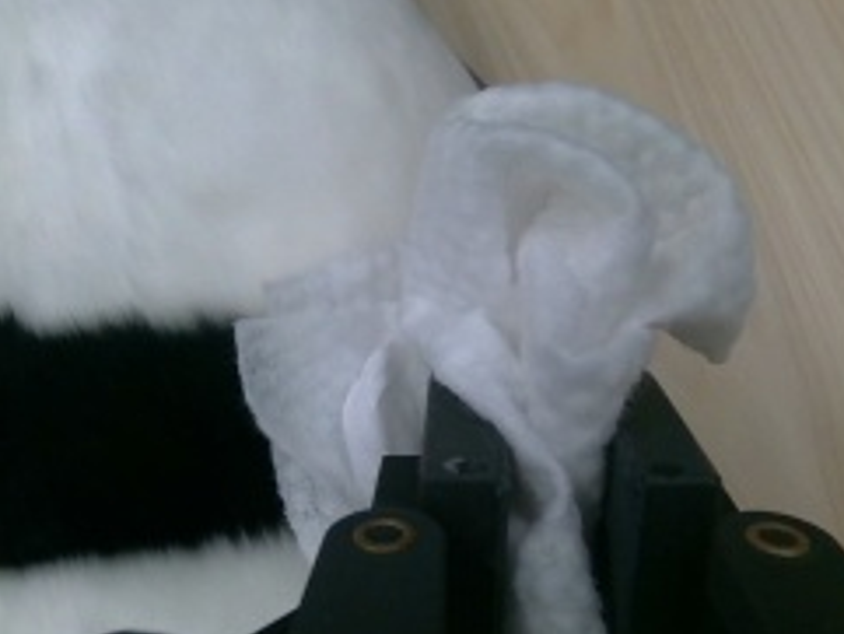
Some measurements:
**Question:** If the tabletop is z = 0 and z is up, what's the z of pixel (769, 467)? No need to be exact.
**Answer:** It's 0 centimeters up.

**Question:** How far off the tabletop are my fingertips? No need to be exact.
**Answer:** The tips are 10 centimeters up.

